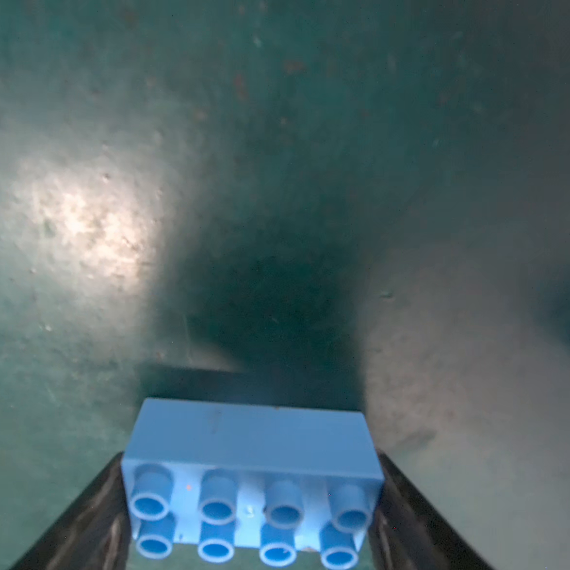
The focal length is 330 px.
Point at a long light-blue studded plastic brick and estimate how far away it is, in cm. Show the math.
Position in the image: (264, 478)
Edge pixels: (123, 476), (379, 493)
Size in the image = √((379 - 123)² + (493 - 476)²) = 257 px
True size ≈ 6.2 cm
Depth = focal length · true size / size in the image = 330 · 6.2 / 257 = 8.0 cm
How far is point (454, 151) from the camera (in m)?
0.068
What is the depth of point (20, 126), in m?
0.069
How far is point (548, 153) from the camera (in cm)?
6.7
